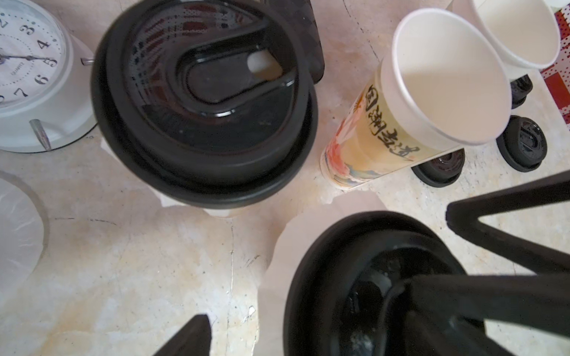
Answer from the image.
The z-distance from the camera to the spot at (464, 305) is 72 mm.
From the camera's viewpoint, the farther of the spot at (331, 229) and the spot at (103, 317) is the spot at (103, 317).
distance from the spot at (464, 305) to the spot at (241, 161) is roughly 83 mm
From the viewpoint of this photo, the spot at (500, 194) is 114 mm away.
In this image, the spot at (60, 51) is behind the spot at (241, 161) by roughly 142 mm.
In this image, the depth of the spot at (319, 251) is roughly 92 mm.
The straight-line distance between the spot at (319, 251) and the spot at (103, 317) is 228 mm.
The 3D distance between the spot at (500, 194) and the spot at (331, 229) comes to 89 mm.
